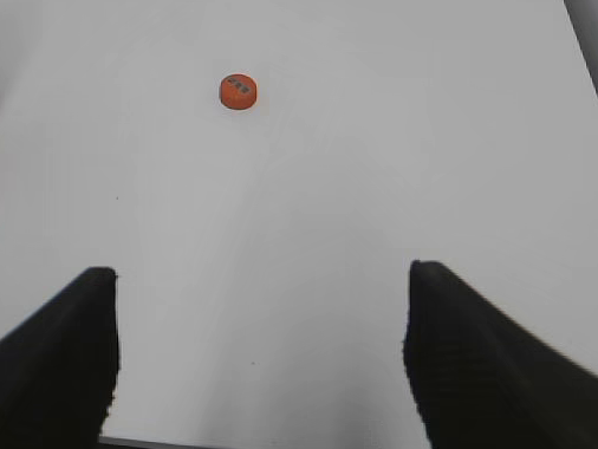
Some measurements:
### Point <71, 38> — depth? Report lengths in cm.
Approximately 47.0 centimetres.

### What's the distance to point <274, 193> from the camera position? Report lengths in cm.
Approximately 40.5 centimetres.

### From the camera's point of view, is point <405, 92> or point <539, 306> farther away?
Point <405, 92>.

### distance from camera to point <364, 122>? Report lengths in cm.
Approximately 45.1 centimetres.

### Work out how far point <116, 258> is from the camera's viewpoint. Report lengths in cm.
Approximately 36.6 centimetres.

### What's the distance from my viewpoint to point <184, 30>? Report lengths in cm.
Approximately 49.0 centimetres.

